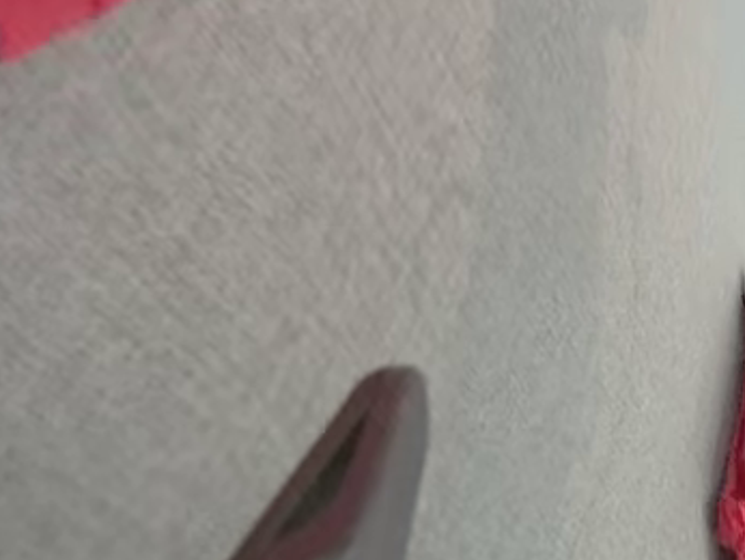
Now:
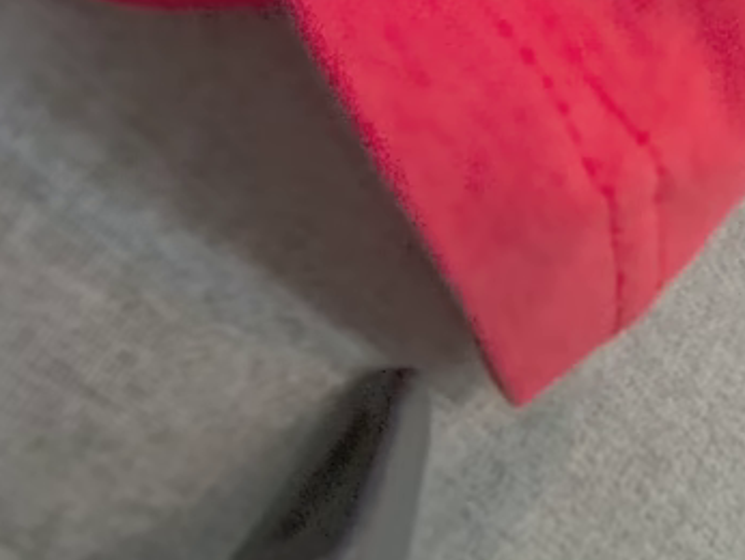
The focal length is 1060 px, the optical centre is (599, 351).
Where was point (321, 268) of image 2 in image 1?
out of view
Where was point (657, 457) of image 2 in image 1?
[152, 190]
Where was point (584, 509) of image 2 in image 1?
[73, 212]
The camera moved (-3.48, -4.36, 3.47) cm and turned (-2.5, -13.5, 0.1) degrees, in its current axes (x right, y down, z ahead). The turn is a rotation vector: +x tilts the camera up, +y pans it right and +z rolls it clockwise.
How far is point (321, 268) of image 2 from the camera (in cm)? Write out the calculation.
In image 1: out of view, so can't triangulate
Depth ≈ 8.7 cm
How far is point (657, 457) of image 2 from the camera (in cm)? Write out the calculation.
In image 1: (152, 190)
Lens distortion: small
Corrected for the turn = (152, 190) rotated by (2.5, 13.5, -0.1) degrees = (422, 155)
Parallax in y = 155 - 457 = -302 px
Pixels from centre = 155 - 351 = -196 px
Depth = (focal length * move down - pixels from centre * move ahead) / parallax = (1060 * (-4.36) - (-196) * 3.47) / (-302) = (-4621.6 - (-680.12)) / (-302) = -3941.48 / (-302) = 13.1 cm
